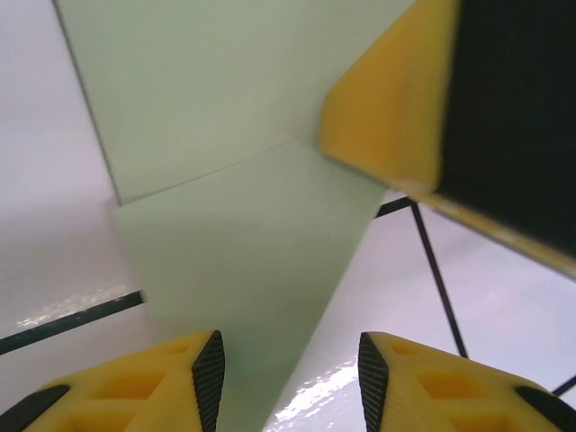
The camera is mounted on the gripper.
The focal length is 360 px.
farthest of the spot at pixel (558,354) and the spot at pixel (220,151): the spot at pixel (558,354)
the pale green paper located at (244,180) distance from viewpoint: 12.0cm
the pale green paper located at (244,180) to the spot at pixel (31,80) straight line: 6.9cm
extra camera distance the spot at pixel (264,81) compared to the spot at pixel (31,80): 2.3cm
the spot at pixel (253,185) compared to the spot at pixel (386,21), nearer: the spot at pixel (253,185)
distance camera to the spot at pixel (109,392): 6.7cm
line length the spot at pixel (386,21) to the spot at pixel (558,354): 16.2cm
